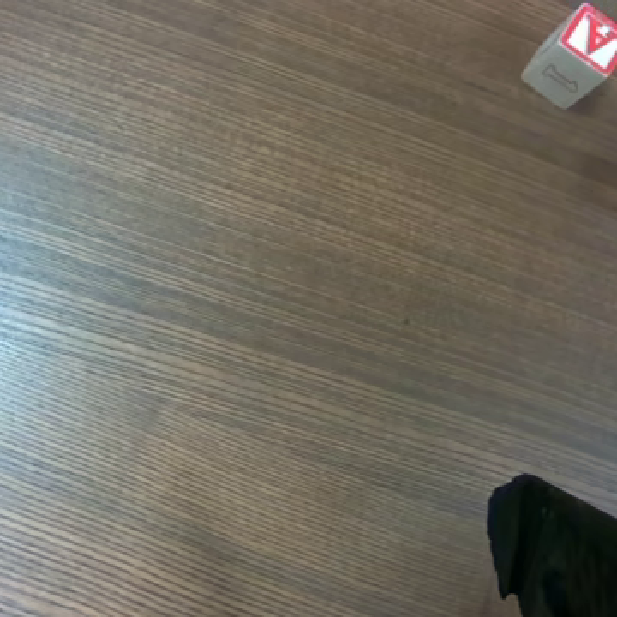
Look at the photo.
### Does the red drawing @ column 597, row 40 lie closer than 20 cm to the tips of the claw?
nope

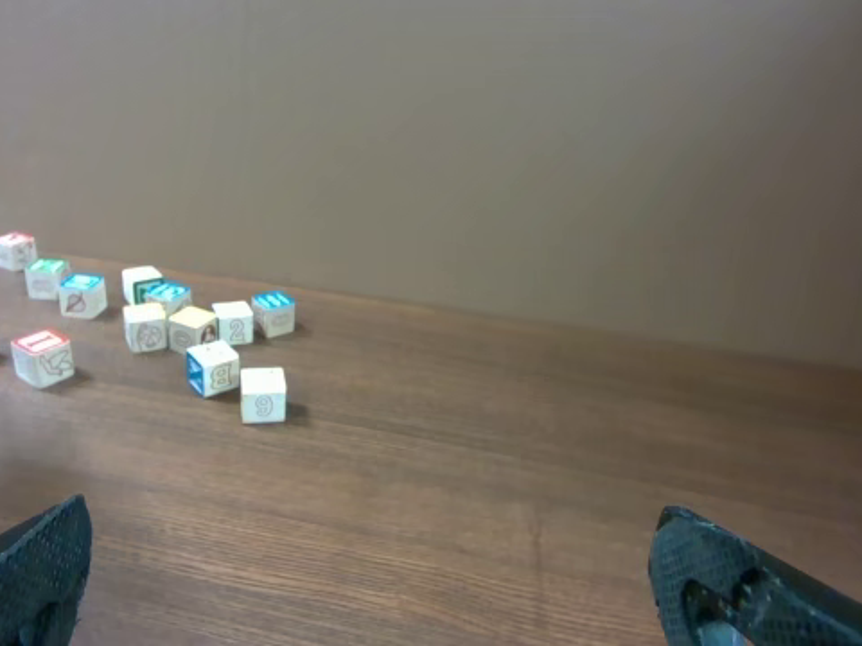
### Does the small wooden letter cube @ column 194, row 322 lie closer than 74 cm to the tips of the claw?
yep

